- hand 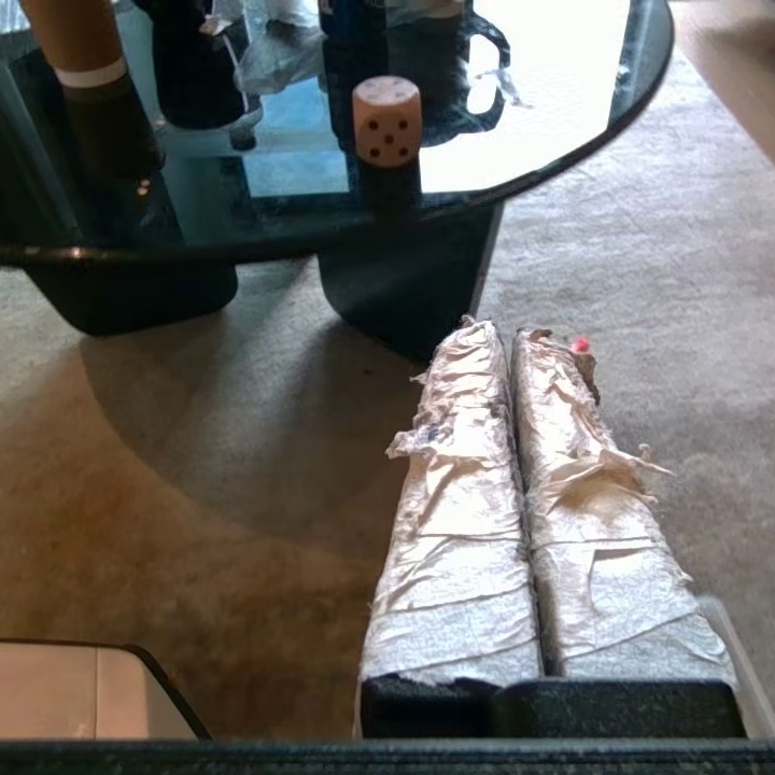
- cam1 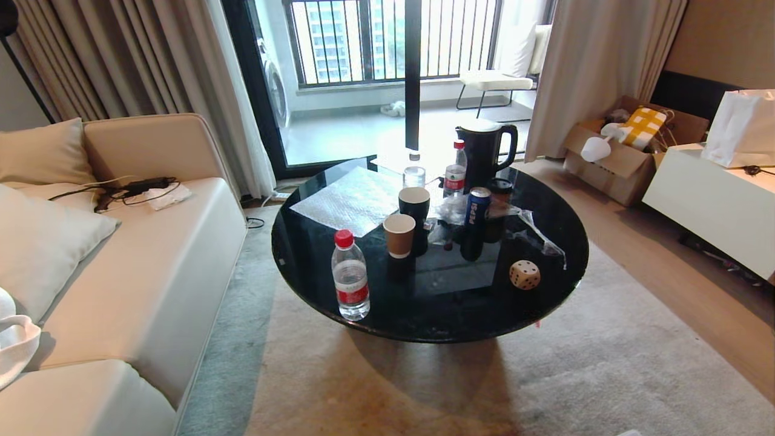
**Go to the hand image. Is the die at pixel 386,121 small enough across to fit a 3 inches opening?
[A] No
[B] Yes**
B

